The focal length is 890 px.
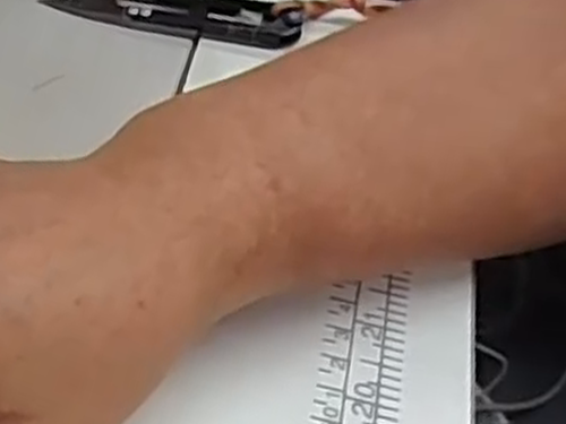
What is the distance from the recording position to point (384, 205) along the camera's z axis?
0.25 meters

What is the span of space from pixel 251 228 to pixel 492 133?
8.3 cm

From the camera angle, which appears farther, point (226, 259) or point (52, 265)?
point (226, 259)

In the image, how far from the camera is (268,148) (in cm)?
24.0

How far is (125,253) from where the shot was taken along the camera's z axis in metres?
0.22

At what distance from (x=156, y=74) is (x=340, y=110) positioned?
126 millimetres

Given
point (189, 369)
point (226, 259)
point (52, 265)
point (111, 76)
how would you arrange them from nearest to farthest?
point (52, 265), point (226, 259), point (189, 369), point (111, 76)

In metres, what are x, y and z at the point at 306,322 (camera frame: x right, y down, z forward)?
(0.006, 0.032, 0.271)

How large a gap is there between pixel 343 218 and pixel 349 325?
0.04 m

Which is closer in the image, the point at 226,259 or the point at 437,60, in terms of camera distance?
the point at 226,259

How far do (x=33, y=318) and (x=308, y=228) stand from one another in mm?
79

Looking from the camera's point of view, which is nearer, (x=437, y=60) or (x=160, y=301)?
(x=160, y=301)

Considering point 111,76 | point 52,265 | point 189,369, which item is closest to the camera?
point 52,265

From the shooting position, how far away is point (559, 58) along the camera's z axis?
28.1 centimetres

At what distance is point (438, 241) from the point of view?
26.8 cm

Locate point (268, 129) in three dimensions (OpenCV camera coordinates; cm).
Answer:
(-0.4, -2.2, 24.3)

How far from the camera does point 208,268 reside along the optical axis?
0.23m

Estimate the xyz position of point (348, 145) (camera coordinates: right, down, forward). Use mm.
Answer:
(18, -19, 249)

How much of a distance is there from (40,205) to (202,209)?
0.04 metres

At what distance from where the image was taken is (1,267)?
195 mm

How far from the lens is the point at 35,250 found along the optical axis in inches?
8.02

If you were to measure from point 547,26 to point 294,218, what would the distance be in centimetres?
10.9

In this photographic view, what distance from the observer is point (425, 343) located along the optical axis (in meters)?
0.27
